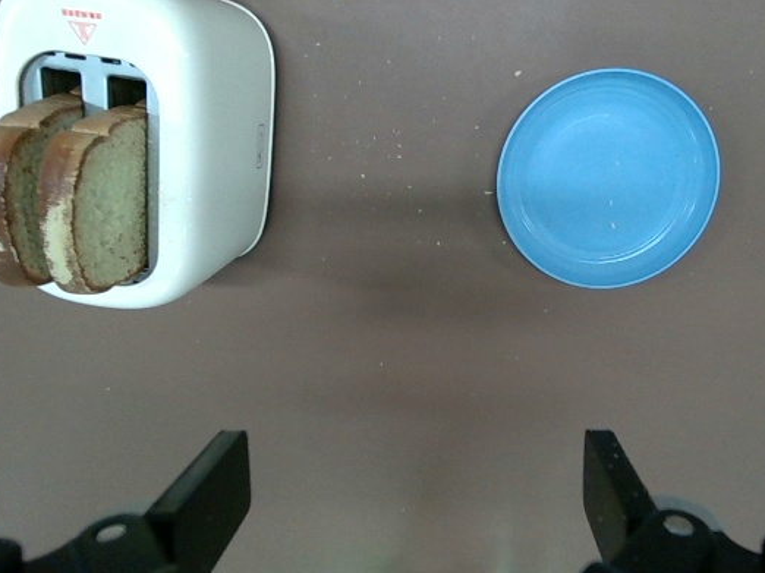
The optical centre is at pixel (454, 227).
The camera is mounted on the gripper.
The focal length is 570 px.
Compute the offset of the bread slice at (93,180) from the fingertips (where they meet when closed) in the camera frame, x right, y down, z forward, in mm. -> (-191, -88, 150)
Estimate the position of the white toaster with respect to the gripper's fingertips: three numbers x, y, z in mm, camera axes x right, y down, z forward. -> (-189, -178, 181)
